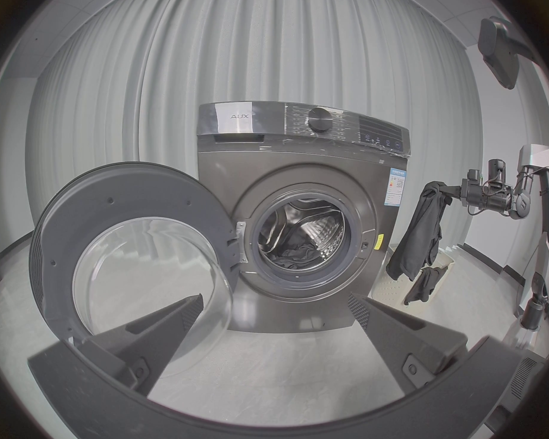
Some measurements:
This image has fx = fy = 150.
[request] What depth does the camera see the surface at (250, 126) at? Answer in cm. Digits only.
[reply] 32.1
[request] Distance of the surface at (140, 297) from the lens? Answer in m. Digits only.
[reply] 0.206
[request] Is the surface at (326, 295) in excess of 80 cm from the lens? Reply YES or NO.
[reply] NO.
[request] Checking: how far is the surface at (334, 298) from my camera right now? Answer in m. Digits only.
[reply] 0.523
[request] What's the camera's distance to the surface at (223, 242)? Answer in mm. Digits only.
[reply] 351
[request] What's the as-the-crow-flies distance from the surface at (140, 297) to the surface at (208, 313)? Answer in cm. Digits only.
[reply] 16.1
